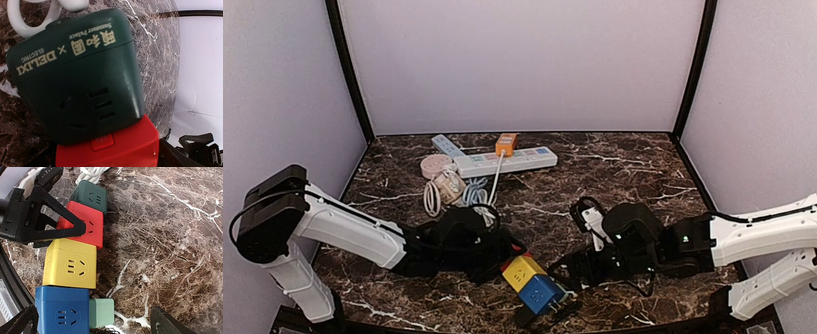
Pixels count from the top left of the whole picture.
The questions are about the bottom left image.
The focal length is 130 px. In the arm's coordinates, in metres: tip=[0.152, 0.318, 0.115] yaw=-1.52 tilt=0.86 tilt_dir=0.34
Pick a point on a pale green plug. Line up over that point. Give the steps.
Pale green plug: at (101, 312)
Going straight down, the gripper lands at: (119, 305)
Gap right in the picture ≈ -0.019 m
Gap up in the picture ≈ -0.007 m
Picture right, in the arm's axes = (cos(yaw), sin(yaw)) = (cos(-1.52), sin(-1.52)) = (0.051, -0.999)
Picture up, in the arm's axes = (-sin(yaw), cos(yaw)) = (0.999, 0.051)
Move = gap right × picture right + gap up × picture up = -0.019 × (0.051, -0.999) + (-0.007) × (0.999, 0.051) = (-0.008, 0.019) m
Goal = tip + move = (0.152, 0.318) + (-0.008, 0.019) = (0.144, 0.337) m
Length of the move = √((-0.008)² + 0.019²) = 0.021 m
Lined up to begin with (within 0.02 m)? 0.021 ≥ 0.02, so no
